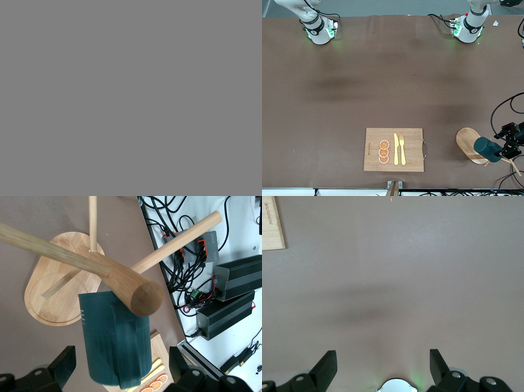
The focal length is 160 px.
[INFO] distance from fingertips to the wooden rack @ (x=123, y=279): 0.091 m
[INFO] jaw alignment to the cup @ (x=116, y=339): left 0.003 m / up 0.028 m
